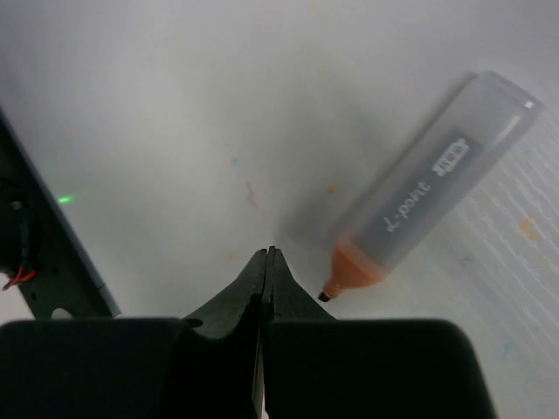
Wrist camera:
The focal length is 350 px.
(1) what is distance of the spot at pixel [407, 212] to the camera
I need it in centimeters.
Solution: About 12.3 cm.
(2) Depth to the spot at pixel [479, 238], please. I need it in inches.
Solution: About 4.7 in.
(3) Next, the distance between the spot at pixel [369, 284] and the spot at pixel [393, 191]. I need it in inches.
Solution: About 1.4 in.
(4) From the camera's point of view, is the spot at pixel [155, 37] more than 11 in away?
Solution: Nope.
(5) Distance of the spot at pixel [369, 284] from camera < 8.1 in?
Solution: Yep.
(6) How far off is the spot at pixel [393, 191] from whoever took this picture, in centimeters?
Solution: About 12.7 cm.
